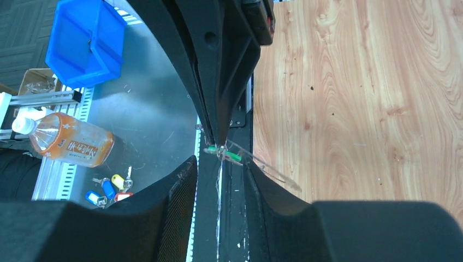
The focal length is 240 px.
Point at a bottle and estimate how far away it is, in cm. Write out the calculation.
Position in the image: (68, 140)
Endpoints: (53, 159), (69, 116)
Apparent size = √((69 - 53)² + (159 - 116)²) = 46 px
Physical size ≈ 9.4 cm
Depth = focal length · physical size / apparent size = 240 · 9.4 / 46 = 49.0 cm
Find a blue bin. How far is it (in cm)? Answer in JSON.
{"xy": [84, 60], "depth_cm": 71.0}
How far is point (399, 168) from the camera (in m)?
0.427
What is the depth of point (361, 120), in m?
0.469
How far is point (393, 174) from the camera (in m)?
0.427
